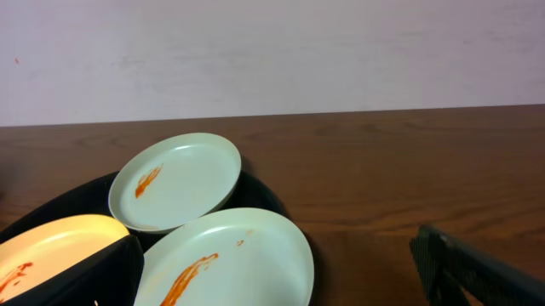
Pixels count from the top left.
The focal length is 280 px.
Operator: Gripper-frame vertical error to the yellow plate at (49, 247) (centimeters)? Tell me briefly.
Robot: It's 17 cm down in the gripper's frame.
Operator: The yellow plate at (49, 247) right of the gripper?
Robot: no
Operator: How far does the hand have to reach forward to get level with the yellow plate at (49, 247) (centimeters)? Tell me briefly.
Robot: The yellow plate at (49, 247): 17 cm.
